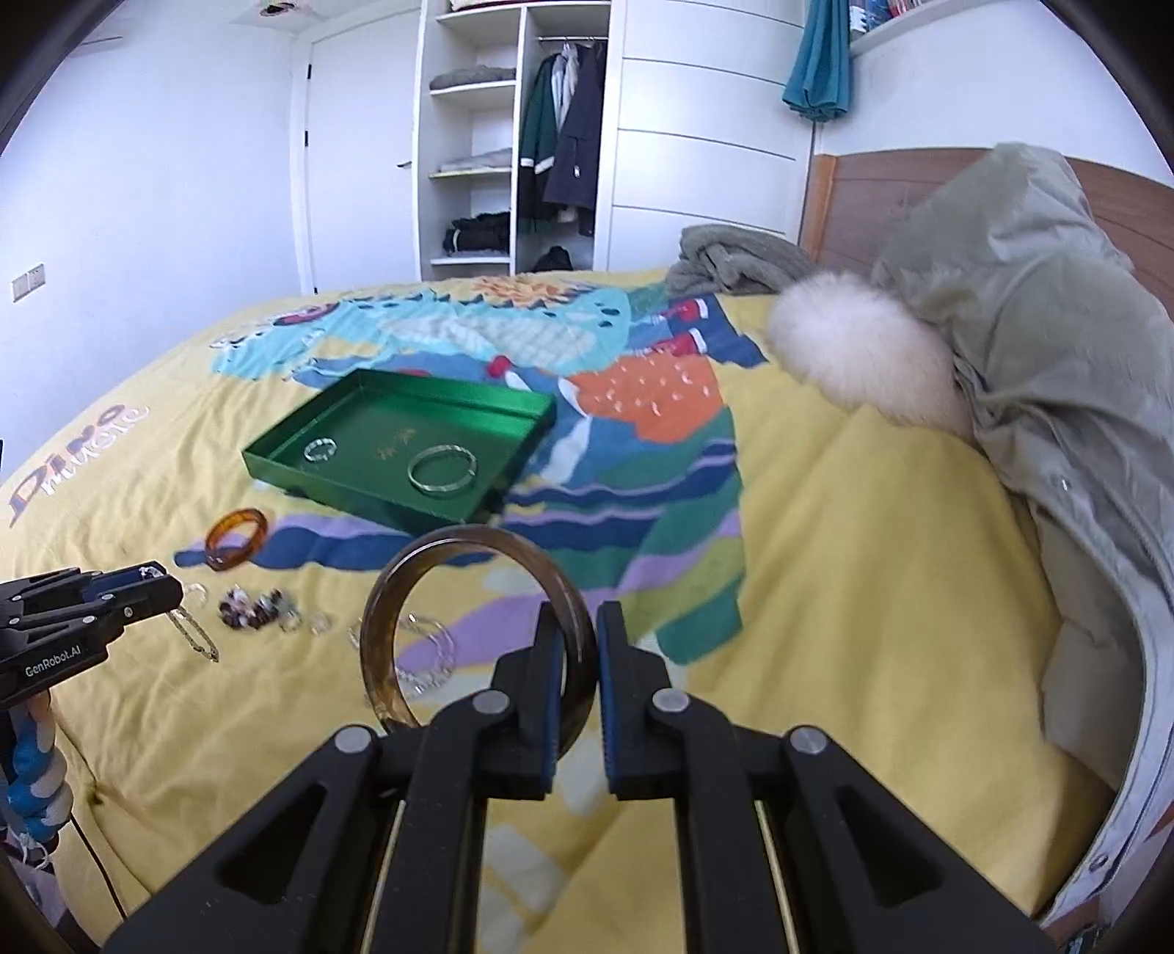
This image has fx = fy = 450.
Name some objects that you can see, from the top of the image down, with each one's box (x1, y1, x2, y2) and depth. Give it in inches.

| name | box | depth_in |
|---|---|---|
| gray jacket | [544, 44, 606, 236] | 52.0 |
| gray folded blanket | [438, 147, 514, 172] | 54.0 |
| gray folded blanket | [666, 224, 816, 297] | 29.1 |
| white fluffy pillow | [767, 273, 973, 441] | 13.8 |
| green tray | [243, 369, 555, 534] | 18.0 |
| silver bangle | [303, 437, 337, 463] | 17.7 |
| silver bangle | [348, 613, 457, 699] | 10.0 |

